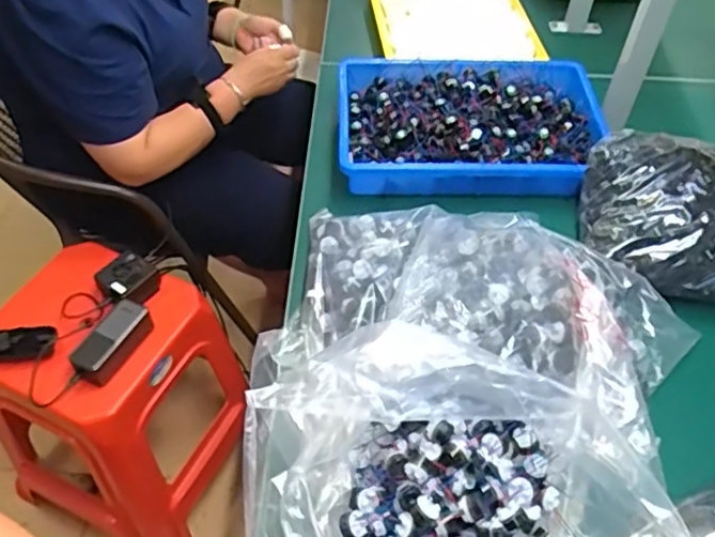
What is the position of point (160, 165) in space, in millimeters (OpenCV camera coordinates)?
(-328, -172, 1104)

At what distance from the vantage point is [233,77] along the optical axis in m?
1.16

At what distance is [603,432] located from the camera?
0.59 metres

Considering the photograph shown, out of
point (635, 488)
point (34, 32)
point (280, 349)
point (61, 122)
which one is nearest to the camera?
point (635, 488)

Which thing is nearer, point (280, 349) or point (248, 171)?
point (280, 349)

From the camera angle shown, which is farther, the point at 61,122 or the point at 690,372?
the point at 61,122

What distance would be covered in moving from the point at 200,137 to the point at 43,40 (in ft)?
0.91

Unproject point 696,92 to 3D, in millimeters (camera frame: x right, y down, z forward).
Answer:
(564, -293, 1101)

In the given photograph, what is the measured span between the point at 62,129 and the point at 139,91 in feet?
0.50

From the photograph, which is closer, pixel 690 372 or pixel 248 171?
pixel 690 372

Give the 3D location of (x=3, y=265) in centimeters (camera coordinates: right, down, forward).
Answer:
(-94.7, -0.7, 176.9)

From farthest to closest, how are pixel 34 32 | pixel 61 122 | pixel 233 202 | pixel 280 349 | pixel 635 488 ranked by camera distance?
pixel 233 202, pixel 61 122, pixel 34 32, pixel 280 349, pixel 635 488

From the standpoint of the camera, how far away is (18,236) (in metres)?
1.78

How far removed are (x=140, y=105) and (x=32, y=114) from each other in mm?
256

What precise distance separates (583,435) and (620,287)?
20.3cm

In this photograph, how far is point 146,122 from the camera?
1.07 meters

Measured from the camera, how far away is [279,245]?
4.436 feet

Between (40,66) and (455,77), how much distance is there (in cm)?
64.7

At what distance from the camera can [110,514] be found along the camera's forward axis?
3.969ft

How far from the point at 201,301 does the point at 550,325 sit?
2.263ft

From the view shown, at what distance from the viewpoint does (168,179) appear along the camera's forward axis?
1131 mm

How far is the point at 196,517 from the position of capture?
1.35 metres

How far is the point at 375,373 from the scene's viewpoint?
0.53 m
